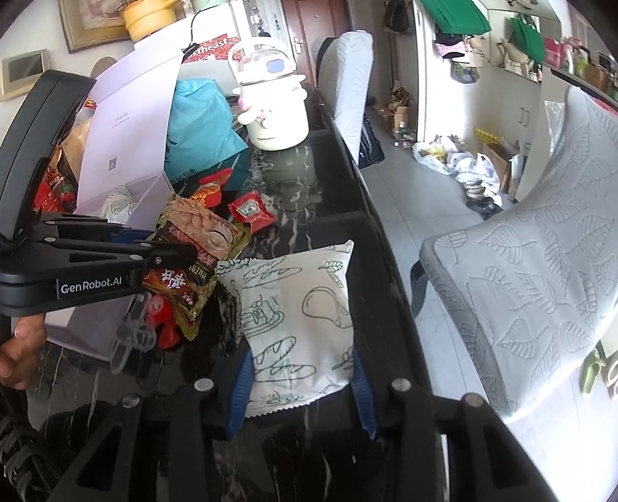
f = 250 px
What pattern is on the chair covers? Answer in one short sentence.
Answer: The chair covers have a leaf pattern.
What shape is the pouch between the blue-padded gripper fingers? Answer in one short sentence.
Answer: The pouch is roughly rectangular.
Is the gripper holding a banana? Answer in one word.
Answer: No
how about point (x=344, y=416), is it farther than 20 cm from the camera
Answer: No.
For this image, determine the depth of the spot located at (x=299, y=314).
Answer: 10.7 cm or so.
